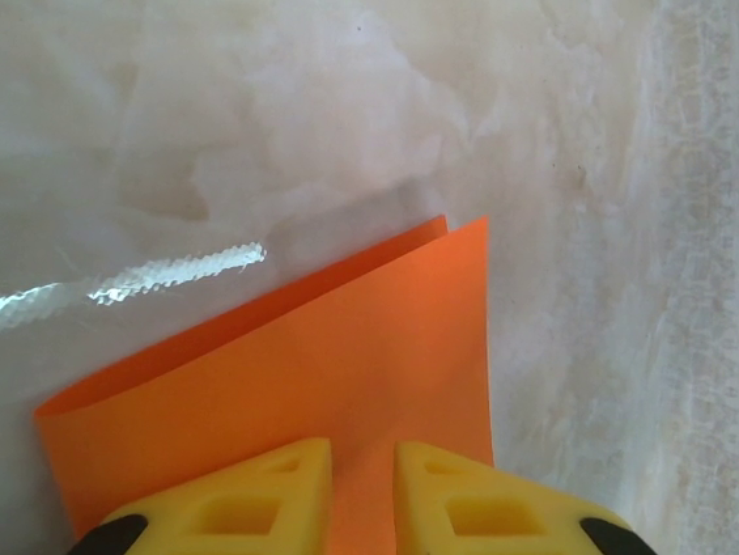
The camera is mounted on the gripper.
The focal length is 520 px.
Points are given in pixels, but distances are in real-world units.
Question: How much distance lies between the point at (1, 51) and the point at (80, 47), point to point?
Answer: Straight line: 9 millimetres.

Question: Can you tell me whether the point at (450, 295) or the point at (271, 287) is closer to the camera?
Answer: The point at (271, 287) sits closer.

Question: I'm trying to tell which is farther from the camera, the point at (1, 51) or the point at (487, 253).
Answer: The point at (487, 253) is further.

